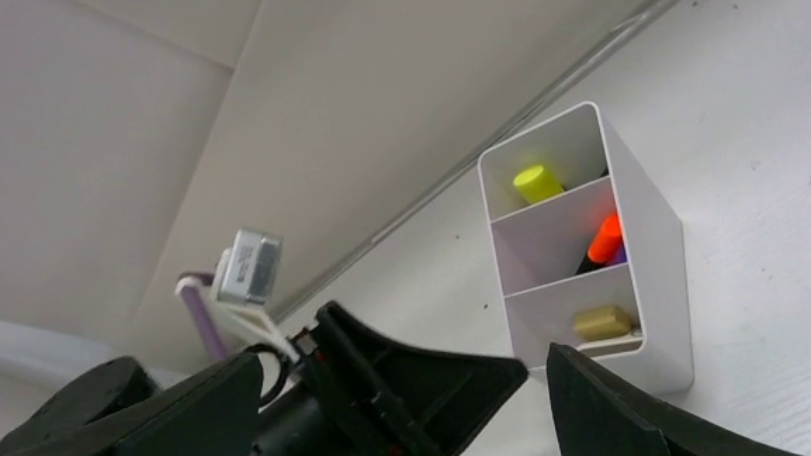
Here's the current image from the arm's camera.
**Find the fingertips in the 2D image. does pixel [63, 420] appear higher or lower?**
Lower

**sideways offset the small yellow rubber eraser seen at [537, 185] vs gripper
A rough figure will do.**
Right 9 centimetres

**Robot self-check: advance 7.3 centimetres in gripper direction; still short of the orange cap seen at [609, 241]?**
Yes

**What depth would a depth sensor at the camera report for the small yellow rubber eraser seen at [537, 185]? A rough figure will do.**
Roughly 40 centimetres

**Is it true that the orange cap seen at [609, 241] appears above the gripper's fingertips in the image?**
Yes

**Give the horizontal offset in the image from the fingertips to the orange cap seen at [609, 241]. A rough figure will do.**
Right 13 centimetres

